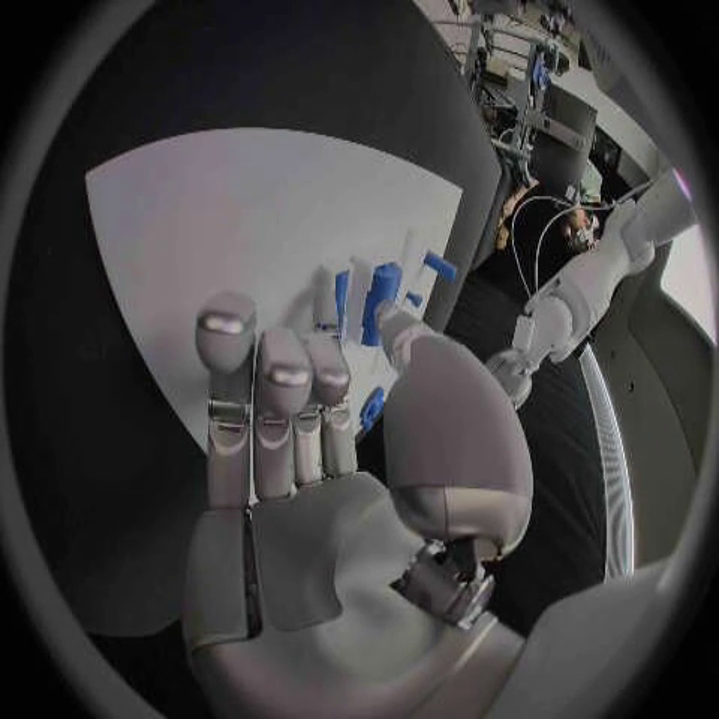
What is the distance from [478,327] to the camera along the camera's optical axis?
5.316 feet

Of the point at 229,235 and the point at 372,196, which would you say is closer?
the point at 229,235

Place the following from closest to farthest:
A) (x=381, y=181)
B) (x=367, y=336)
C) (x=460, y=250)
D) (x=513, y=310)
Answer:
(x=381, y=181), (x=367, y=336), (x=460, y=250), (x=513, y=310)

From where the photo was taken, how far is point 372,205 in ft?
0.455

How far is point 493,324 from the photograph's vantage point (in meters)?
1.682

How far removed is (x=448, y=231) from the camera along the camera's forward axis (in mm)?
280

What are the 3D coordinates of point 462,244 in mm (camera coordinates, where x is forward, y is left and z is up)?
(390, -246, 206)

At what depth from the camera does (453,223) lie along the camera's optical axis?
0.956 feet

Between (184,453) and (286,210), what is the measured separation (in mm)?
147

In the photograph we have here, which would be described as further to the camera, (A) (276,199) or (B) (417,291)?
(B) (417,291)

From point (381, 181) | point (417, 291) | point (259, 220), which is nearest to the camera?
point (259, 220)

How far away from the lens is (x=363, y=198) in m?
0.129

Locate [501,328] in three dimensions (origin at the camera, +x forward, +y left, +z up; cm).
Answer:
(166.6, -145.7, 23.0)

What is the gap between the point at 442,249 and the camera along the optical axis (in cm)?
29.5

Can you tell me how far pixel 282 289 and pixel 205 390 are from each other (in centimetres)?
7.1

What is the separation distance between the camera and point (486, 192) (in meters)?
0.368

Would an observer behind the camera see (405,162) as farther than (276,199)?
Yes

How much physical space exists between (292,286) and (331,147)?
7.4cm

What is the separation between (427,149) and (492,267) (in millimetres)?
2751

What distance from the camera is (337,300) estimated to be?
6.06 inches

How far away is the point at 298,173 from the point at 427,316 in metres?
0.386

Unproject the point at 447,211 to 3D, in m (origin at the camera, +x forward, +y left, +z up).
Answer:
(0.243, -0.135, 0.170)

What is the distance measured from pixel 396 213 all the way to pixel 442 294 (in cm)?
32.6
